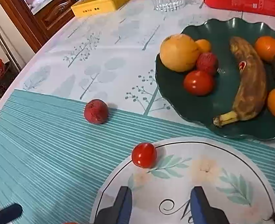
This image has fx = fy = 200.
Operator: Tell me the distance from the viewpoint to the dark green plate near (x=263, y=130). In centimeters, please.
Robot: The dark green plate near (x=263, y=130) sits about 17.9 cm away.
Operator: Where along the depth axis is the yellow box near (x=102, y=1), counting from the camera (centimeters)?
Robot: The yellow box near (x=102, y=1) sits about 51.6 cm away.
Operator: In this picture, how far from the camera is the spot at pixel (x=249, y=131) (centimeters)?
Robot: 18.1 cm.
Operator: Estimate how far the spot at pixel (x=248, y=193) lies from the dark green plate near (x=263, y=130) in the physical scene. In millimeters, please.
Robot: 68 mm
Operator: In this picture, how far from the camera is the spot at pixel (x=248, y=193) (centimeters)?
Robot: Estimated at 16.1 cm.
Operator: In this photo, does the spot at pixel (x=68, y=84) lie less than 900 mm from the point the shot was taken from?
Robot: yes
